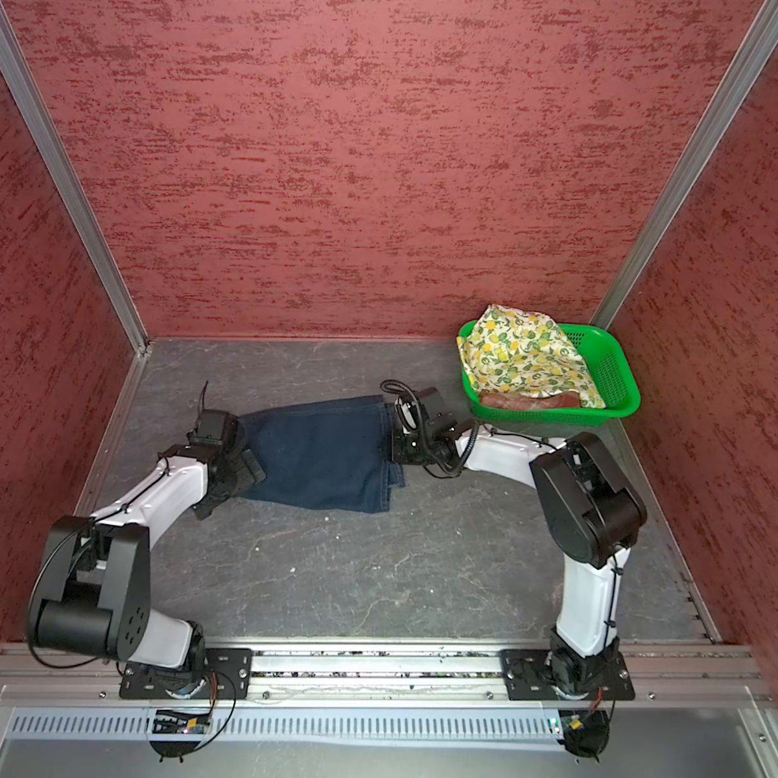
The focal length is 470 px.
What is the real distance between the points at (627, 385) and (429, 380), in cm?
43.8
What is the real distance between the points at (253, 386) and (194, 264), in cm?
31.4
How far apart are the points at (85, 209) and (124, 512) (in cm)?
75.1
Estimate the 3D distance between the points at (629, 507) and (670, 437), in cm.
55.8
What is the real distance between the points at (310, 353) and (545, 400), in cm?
57.1
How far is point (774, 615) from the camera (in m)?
0.73
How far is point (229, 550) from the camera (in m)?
0.89
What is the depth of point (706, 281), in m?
0.89
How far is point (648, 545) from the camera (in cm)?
90.6
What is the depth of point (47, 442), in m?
0.89
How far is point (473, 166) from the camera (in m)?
0.91
